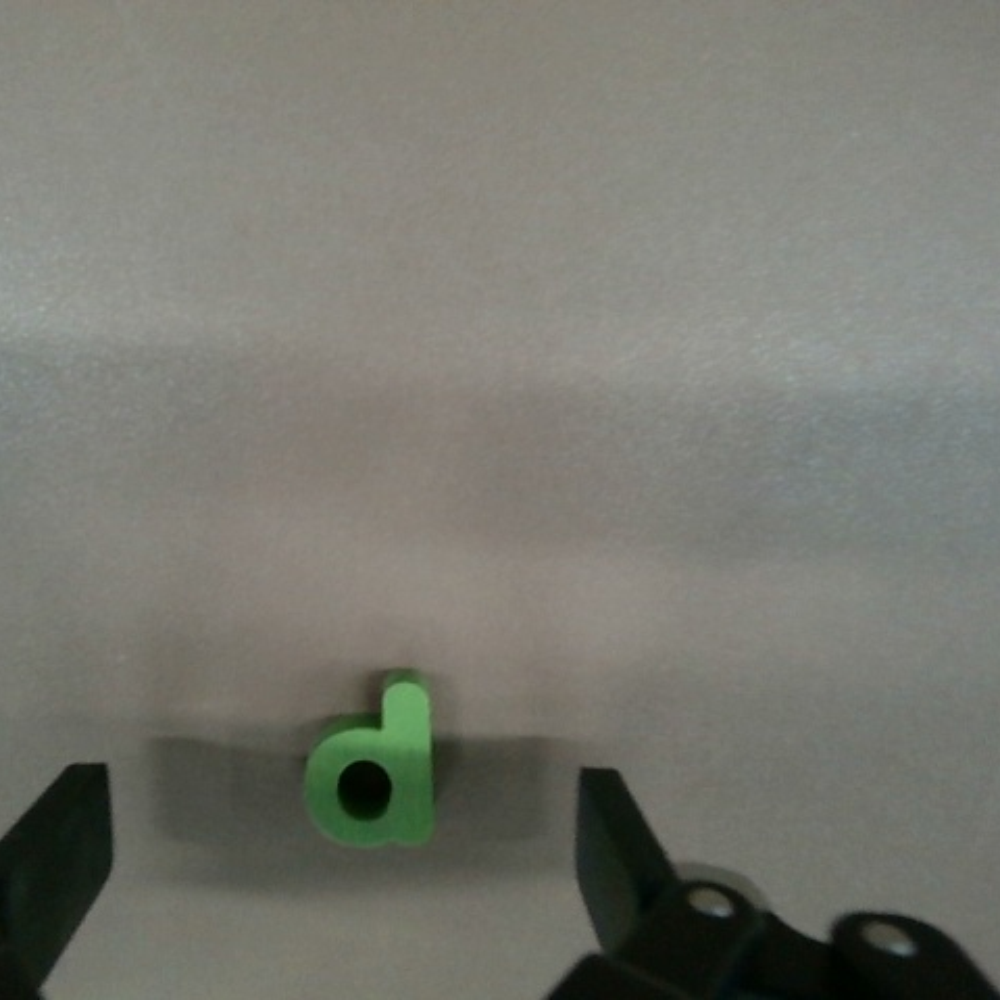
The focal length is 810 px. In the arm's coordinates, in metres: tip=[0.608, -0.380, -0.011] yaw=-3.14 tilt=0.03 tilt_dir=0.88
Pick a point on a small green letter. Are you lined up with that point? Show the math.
Small green letter: pixel (371, 769)
Spot straight below the gripper: (343, 814)
Offset right in the picture: about 0.006 m
Offset up in the picture: about 0.012 m
Picture right, in the arm's axes = (cos(yaw), sin(yaw)) = (cos(-3.14), sin(-3.14)) = (-1.000, -0.002)
Picture up, in the arm's axes = (-sin(yaw), cos(yaw)) = (0.002, -1.000)
Move = offset right * picture right + offset up * picture up = 0.006 * (-1.000, -0.002) + 0.012 * (0.002, -1.000) = (-0.006, -0.012) m
Target = tip + move = (0.608, -0.380) + (-0.006, -0.012) = (0.602, -0.392) m
Length of the move = sqrt((-0.006)^2 + (-0.012)^2) = 0.013 m
Lined up (within 0.02 m)? 0.013 < 0.02, so yes
